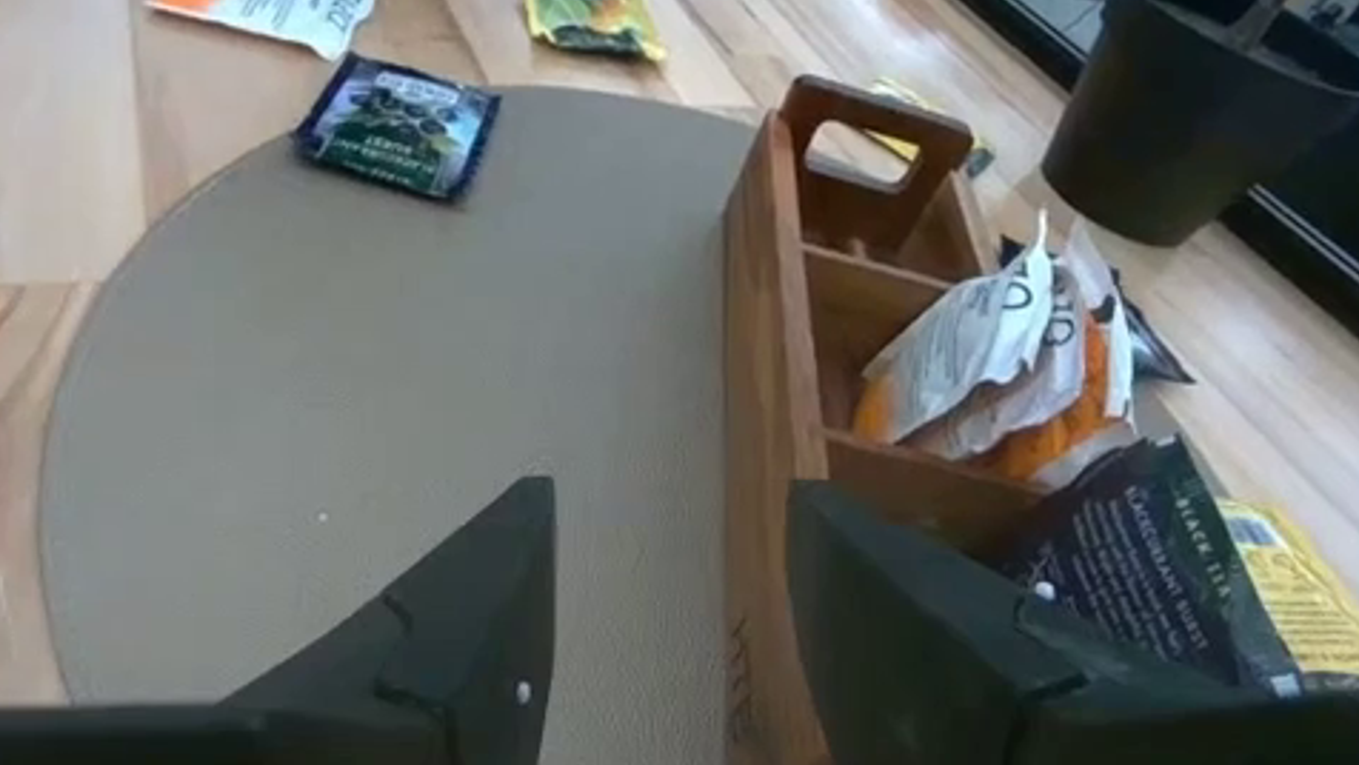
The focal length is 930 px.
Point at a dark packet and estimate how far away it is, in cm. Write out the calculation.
Pixel: (395, 127)
Edges: (317, 100), (480, 153)
Size in the image = sqrt((480 - 317)^2 + (153 - 100)^2) = 171 px
Real size: about 6.4 cm
Distance = focal length * real size / size in the image = 930 * 6.4 / 171 = 34.8 cm
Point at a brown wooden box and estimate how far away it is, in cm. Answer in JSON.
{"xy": [803, 264], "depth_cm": 27.4}
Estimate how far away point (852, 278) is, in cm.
28.6
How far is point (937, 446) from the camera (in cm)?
24.6
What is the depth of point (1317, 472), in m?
0.358
